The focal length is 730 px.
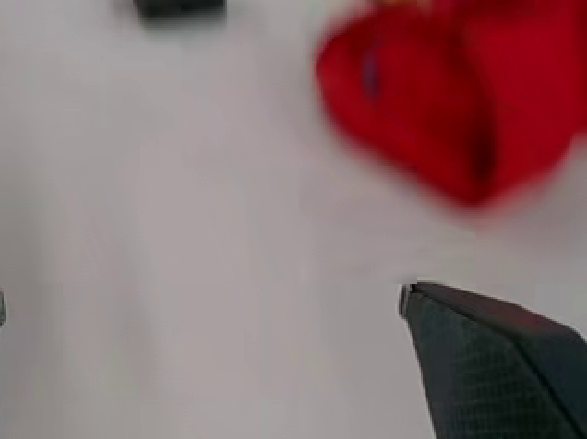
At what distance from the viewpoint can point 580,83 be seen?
0.372 m

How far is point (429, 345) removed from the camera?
0.333 feet

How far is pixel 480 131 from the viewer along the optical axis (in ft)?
1.217

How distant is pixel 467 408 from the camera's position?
3.48 inches

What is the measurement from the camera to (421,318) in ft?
0.343

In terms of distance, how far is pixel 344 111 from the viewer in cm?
39.9

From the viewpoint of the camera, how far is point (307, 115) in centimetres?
40.6
